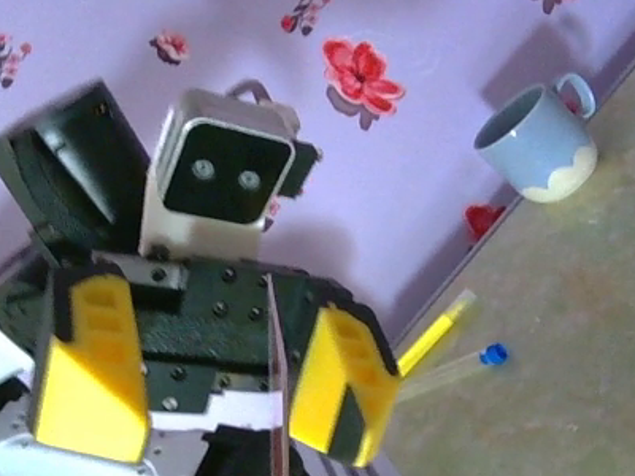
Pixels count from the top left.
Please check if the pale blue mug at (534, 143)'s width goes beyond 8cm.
yes
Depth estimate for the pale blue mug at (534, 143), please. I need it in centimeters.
59.3cm
